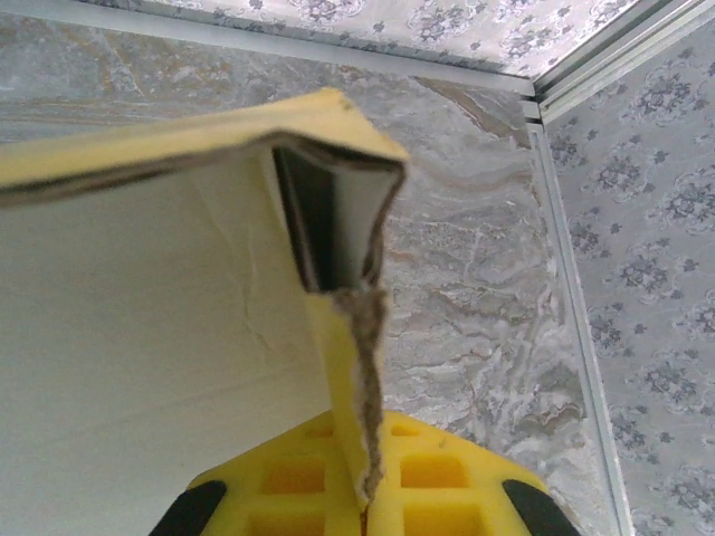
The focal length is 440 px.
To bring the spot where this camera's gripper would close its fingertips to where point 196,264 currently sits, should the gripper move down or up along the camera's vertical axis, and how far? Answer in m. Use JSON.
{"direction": "up", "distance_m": 0.038}

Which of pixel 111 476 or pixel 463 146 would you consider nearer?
pixel 111 476

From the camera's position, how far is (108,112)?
0.311 meters

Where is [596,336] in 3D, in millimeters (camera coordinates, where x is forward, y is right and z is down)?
(524, 286, 82)

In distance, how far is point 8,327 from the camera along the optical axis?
0.569 feet

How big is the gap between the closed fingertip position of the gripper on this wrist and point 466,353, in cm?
31.7

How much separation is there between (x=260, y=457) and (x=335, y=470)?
1.3 centimetres

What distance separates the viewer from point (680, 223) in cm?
43.3

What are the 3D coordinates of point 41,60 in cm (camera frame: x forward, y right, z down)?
(30.0, -22.0, -14.4)

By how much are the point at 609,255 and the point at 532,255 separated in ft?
0.409

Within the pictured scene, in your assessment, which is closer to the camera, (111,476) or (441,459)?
(441,459)

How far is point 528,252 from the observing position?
450 mm

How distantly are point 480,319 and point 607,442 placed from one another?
244 mm

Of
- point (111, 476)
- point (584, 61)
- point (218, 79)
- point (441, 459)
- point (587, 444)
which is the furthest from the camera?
point (584, 61)

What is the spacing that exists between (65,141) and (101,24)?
0.355 ft

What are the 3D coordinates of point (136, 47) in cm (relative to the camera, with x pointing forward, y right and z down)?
(32.8, -16.9, -16.8)

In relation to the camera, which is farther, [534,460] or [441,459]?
[534,460]

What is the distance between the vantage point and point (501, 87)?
0.498 meters

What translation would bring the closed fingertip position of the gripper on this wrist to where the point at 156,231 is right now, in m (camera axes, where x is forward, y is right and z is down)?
(0.109, -0.095, -0.053)

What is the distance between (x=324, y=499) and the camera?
0.060 metres

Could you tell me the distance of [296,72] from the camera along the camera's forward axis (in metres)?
0.380

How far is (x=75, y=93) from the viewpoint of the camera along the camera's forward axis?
0.304 meters

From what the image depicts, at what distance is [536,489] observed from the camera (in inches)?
2.40

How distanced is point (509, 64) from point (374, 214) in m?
0.535

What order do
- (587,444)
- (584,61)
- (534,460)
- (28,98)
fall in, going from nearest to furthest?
(28,98) < (534,460) < (587,444) < (584,61)

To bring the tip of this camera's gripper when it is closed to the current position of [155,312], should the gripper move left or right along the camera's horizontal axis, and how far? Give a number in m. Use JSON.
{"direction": "left", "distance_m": 0.092}

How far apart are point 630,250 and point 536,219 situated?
119 mm
